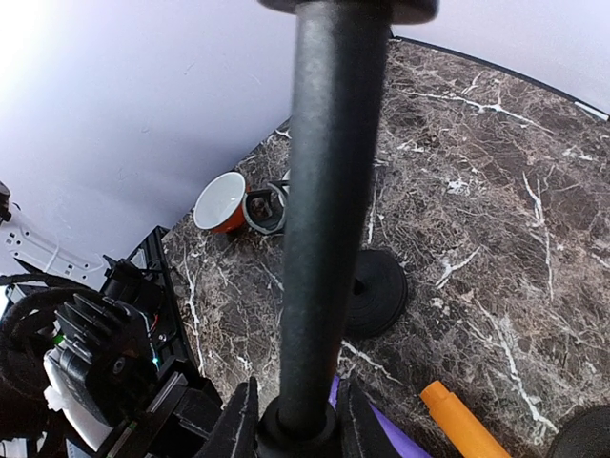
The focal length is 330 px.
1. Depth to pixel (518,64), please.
In camera coordinates, pixel (518,64) has a depth of 425 mm.
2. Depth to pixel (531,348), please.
In camera coordinates, pixel (531,348) has a depth of 258 mm.
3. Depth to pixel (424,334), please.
In camera coordinates, pixel (424,334) has a depth of 328 mm.
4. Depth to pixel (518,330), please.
In camera coordinates, pixel (518,330) has a depth of 274 mm.
